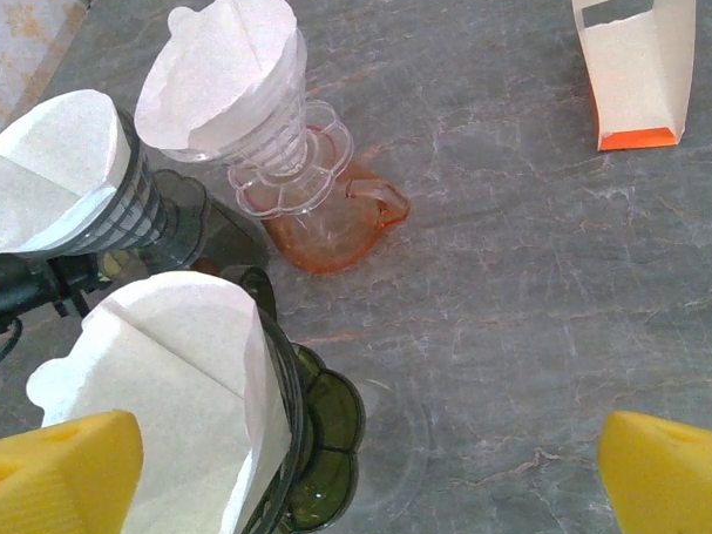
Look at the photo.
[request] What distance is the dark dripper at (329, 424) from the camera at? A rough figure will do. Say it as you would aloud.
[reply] twenty-three centimetres
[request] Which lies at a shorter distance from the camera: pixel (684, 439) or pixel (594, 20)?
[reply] pixel (684, 439)
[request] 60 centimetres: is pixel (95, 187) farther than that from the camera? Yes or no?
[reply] no
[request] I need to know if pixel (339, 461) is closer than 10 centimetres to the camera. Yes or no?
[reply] no
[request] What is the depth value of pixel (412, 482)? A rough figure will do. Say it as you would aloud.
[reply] thirty-one centimetres
